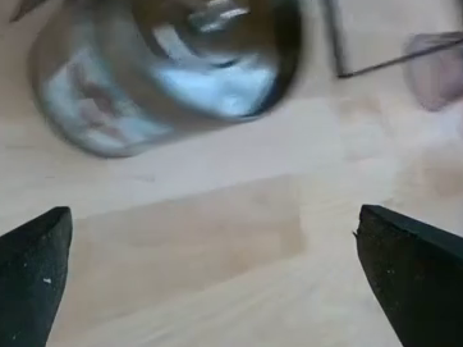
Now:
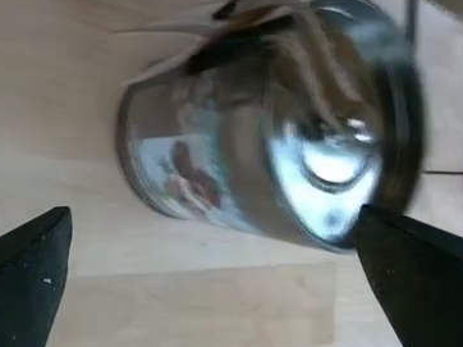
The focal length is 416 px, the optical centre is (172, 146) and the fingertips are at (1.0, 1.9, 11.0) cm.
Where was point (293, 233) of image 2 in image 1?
[202, 120]
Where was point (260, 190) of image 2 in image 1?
[145, 78]
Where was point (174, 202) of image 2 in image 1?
[94, 132]
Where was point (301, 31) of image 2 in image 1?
out of view
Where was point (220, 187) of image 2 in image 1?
[113, 92]
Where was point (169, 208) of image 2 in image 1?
[94, 141]
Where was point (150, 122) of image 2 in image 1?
[48, 60]
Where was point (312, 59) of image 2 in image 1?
out of view
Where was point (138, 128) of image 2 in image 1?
[43, 72]
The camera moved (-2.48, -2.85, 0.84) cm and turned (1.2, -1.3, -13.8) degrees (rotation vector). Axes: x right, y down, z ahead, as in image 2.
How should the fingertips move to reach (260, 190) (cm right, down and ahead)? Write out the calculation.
Same point in image 1: (145, 78)
Lens distortion: small
With the camera's turn undone = (145, 78) rotated by (-1.2, 1.3, 13.8) degrees = (170, 84)
Parallax in y = 84 − 190 = -106 px
Pixels from centre = 84 − 146 = -62 px
Depth = (focal length × move down − pixels from centre × move ahead) ÷ parallax = (416 × (-2.85) − (-62) × 0.84) ÷ (-106) = (-1185.6 − (-52.08)) ÷ (-106) = -1133.52 ÷ (-106) = 10.7 cm
Right of the camera = (x − centre x) × depth ÷ focal length = (260 − 172) × 10.7 ÷ 416 = 2.3 cm
Down from the camera = (y − centre y) × depth ÷ focal length = (190 − 146) × 10.7 ÷ 416 = 1.1 cm
Offset = (right, down, depth) − fingertips = (2.3, 1.1, 10.7) − (1.0, 1.9, 11.0) = (1.3, -0.8, -0.3) cm
Is that point where the fingertips would close? yes
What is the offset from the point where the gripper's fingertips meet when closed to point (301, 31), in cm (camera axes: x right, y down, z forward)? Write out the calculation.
Same point in image 1: out of view, so can't triangulate
Depth ≈ 10.9 cm
Right of the camera = (x − centre x) × depth ÷ focal length = (301 − 172) × 10.9 ÷ 416 = 3.4 cm
Down from the camera = (y − centre y) × depth ÷ focal length = (31 − 146) × 10.9 ÷ 416 = -3.0 cm
Offset = (right, down, depth) − fingertips = (3.4, -3.0, 10.9) − (1.0, 1.9, 11.0) = (2.4, -4.9, -0.1) cm
Is that point where the fingertips would close? no
